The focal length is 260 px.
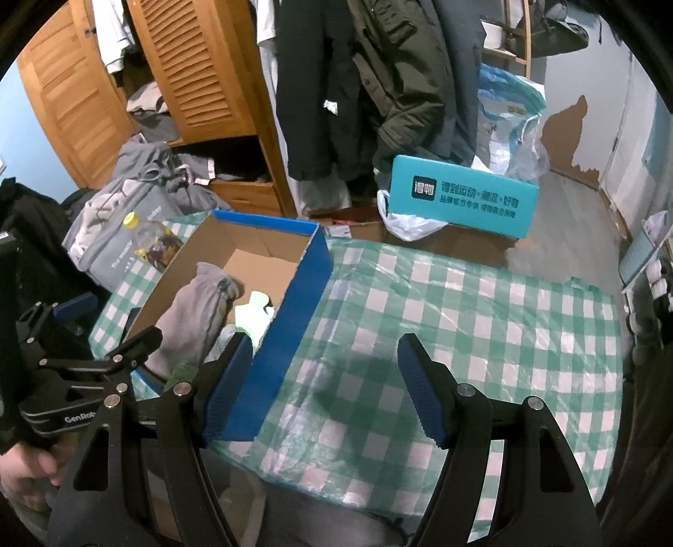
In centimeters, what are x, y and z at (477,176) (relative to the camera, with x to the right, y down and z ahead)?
(31.0, -19.5, 44.1)

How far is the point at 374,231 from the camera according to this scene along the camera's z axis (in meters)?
0.773

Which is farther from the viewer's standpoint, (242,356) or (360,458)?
(360,458)

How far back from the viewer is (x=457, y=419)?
63 millimetres

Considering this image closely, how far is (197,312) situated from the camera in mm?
371

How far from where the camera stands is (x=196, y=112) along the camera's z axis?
68.9 centimetres

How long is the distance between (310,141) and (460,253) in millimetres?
469

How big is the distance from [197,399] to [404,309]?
350mm

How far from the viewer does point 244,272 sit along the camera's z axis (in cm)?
47.2

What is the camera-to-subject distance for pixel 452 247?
594mm

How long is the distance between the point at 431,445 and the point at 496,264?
0.543 meters

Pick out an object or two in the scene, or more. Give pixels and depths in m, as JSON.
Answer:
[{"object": "slick plastic-covered checked table", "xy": [483, 337], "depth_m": 0.334}]

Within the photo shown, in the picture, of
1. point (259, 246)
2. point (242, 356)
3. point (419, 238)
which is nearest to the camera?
point (242, 356)

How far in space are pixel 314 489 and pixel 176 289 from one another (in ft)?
1.210

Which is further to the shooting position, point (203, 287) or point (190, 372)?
point (203, 287)

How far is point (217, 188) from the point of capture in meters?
0.991

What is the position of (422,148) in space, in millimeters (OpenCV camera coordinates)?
(214, -272, 498)

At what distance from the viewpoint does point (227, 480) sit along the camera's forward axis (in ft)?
1.142
